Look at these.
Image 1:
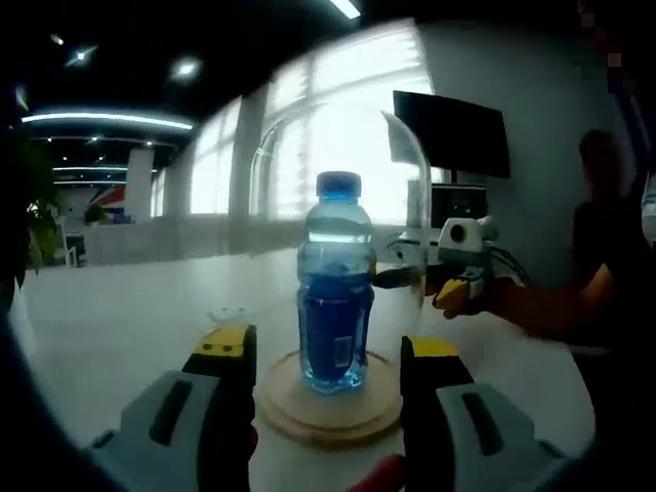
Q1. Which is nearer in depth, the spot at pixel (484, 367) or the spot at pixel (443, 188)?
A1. spot at pixel (484, 367)

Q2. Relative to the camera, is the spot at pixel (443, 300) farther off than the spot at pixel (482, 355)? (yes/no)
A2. no

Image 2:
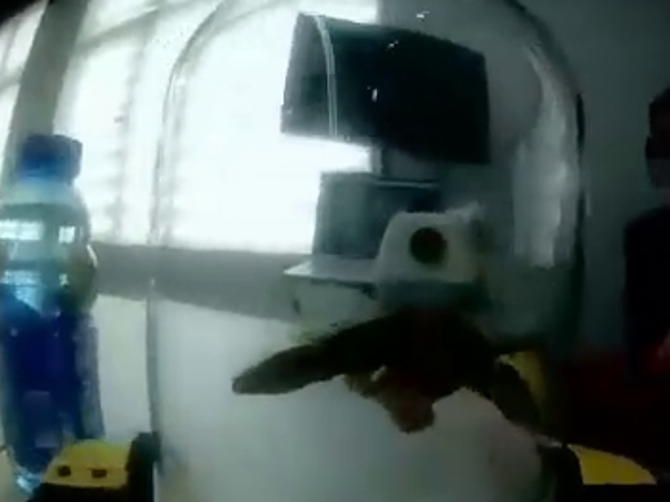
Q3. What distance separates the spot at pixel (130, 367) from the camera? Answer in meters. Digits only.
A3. 0.547

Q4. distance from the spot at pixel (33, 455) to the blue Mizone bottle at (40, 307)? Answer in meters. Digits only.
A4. 0.085

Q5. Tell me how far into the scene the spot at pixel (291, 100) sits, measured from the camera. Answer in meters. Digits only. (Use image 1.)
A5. 1.977

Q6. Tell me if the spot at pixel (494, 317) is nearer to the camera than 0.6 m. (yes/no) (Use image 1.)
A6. yes

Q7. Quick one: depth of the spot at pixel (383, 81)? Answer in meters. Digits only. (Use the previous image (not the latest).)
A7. 1.376

